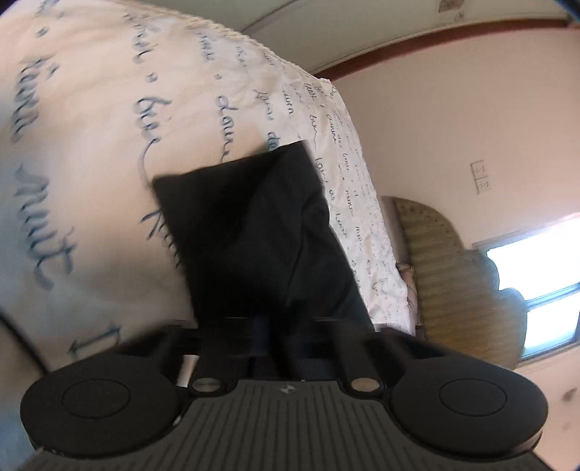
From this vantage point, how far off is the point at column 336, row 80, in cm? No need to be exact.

128 cm.

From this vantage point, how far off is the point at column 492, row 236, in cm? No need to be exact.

123 cm.

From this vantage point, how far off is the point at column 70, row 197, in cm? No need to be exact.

8 cm.

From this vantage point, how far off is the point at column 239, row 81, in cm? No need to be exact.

19 cm.

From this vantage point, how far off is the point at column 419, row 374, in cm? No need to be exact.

6 cm.

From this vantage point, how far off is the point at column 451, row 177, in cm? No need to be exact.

123 cm.

